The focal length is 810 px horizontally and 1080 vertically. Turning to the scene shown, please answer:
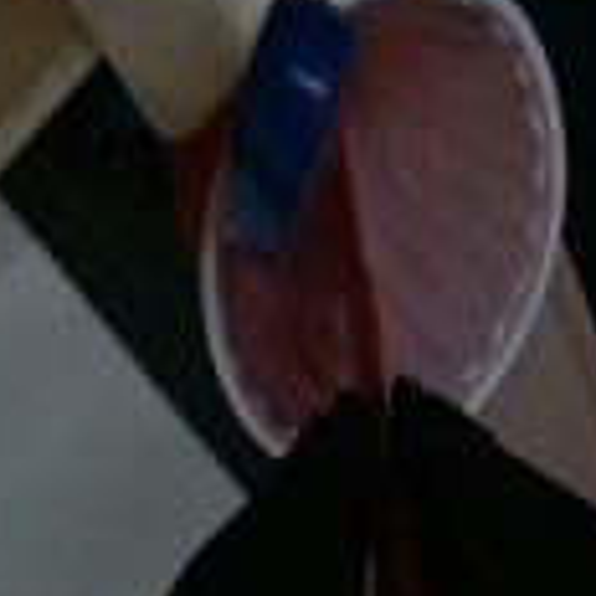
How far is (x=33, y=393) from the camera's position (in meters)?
0.287

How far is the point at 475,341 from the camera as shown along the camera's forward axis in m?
0.237

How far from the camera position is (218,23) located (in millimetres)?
168

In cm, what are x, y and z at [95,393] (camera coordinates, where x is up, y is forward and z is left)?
(-2.6, 29.6, 7.3)

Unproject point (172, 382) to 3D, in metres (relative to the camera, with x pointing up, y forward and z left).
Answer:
(-0.025, 0.313, 0.048)

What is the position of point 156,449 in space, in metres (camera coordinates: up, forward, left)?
(-0.044, 0.313, 0.054)

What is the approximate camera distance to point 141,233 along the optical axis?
0.293 m

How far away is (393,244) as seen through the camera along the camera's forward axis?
269 millimetres

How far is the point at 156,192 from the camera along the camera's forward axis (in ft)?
0.956

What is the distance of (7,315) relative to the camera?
276 millimetres

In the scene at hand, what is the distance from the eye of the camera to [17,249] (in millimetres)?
271

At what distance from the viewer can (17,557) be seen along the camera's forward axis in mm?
302
